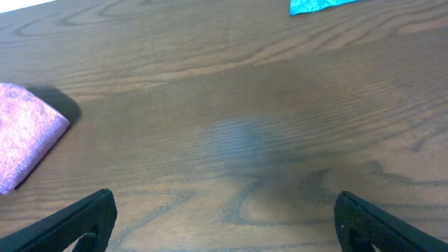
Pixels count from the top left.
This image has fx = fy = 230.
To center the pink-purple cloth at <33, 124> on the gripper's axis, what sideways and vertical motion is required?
Left by 26 cm / down by 6 cm
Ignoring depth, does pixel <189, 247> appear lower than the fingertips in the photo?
Yes
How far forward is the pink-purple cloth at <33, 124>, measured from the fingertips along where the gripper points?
21 cm
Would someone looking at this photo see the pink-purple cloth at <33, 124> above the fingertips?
Yes
